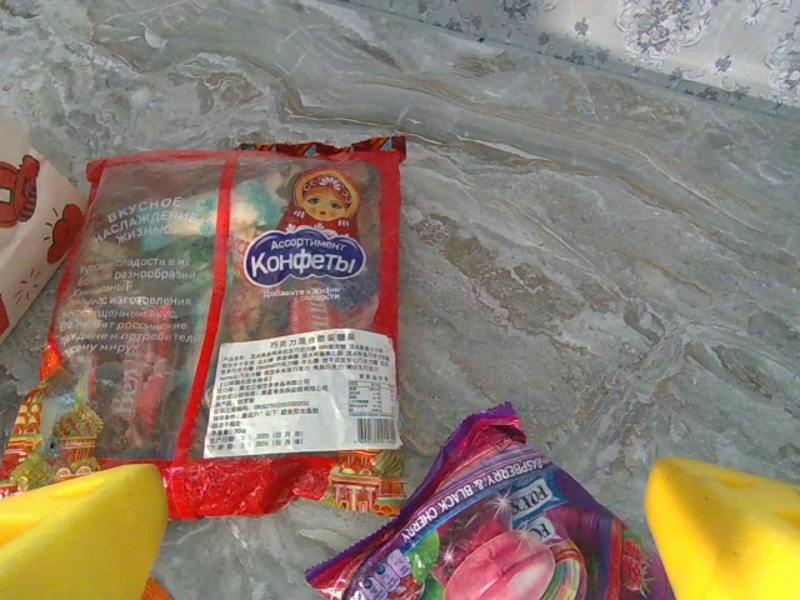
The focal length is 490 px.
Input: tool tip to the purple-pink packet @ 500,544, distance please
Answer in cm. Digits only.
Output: 14.4
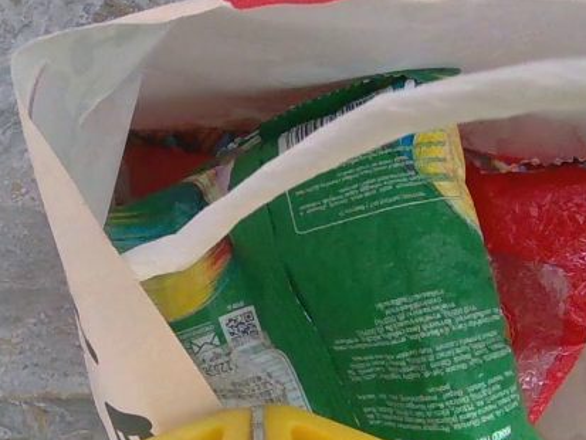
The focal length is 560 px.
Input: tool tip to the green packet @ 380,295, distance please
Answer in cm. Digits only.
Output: 6.1
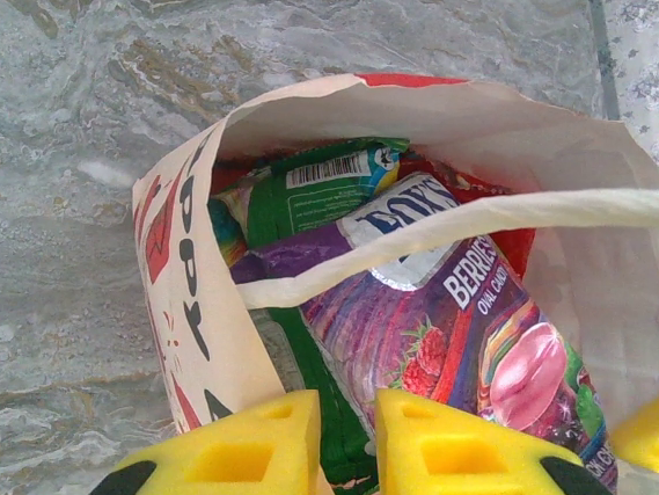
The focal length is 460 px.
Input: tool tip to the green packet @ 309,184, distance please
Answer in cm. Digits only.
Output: 11.5
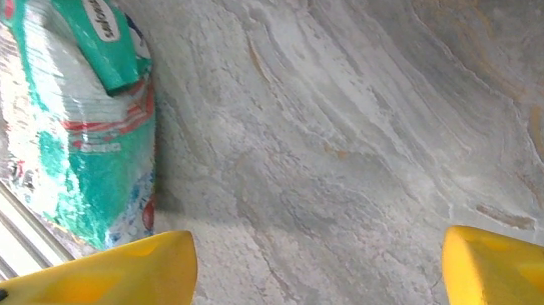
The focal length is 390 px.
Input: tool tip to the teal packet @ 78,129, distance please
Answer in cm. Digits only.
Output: 13.1
